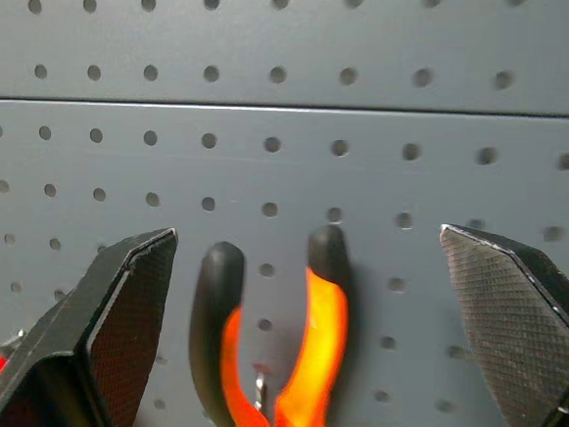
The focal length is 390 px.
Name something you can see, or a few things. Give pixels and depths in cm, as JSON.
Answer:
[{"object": "small orange-and-black pliers", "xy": [313, 351], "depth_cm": 13.6}]

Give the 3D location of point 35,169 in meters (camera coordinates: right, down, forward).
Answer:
(-0.108, -0.019, 0.163)

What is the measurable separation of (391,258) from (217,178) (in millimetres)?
72

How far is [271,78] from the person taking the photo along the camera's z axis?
139 millimetres

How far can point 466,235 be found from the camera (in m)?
0.09

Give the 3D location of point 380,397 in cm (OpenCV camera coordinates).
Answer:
(3.8, 7.3, 15.4)

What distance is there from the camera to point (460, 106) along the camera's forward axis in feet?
0.43

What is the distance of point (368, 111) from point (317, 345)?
0.08 meters

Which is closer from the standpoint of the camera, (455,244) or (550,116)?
(455,244)

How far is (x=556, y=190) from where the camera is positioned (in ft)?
0.43

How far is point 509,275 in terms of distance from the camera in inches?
2.96

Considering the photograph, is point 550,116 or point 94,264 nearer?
point 94,264

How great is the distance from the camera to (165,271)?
0.299 ft

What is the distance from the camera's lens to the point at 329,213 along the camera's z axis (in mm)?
144

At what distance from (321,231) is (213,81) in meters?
0.07

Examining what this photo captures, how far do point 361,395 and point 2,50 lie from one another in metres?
0.20

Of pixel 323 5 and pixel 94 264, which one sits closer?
pixel 94 264

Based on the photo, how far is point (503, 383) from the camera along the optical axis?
0.08 m
